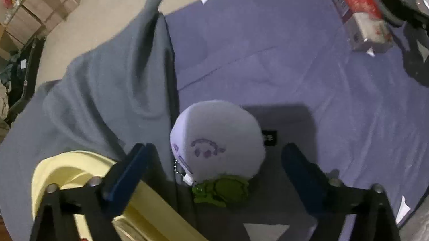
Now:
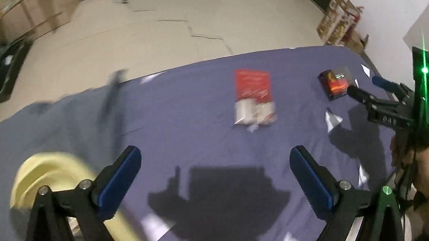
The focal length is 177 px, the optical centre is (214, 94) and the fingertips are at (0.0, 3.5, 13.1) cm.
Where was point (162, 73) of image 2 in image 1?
out of view
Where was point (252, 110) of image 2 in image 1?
[371, 26]
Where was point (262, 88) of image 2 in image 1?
[367, 1]
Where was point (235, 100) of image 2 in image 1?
[341, 16]
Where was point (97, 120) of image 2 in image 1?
[131, 71]
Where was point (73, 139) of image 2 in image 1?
[95, 117]
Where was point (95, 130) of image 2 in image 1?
[130, 92]
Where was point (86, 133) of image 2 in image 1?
[114, 105]
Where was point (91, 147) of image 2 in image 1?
[127, 122]
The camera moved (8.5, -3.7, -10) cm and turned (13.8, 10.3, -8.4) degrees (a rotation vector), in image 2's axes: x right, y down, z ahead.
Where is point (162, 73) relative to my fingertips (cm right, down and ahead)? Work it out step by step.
Match in image 1: out of view, so can't triangulate
Depth by eye ≈ 29.3 cm
Right of the camera ≈ -8.9 cm
Down from the camera ≈ -3.6 cm
From the fingertips = (right, down, depth) - fingertips = (-8.9, -3.6, 29.3) - (0.0, 3.5, 13.1) = (-8.9, -7.1, 16.2) cm
Between the fingers? no
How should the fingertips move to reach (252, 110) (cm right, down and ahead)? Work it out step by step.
Match in image 1: (371, 26)
Lens distortion: too large to triangulate
Depth by eye ≈ 24.8 cm
Right of the camera ≈ 5.4 cm
Down from the camera ≈ 2.4 cm
From the fingertips = (right, down, depth) - fingertips = (5.4, 2.4, 24.8) - (0.0, 3.5, 13.1) = (5.4, -1.1, 11.7) cm
Between the fingers? no
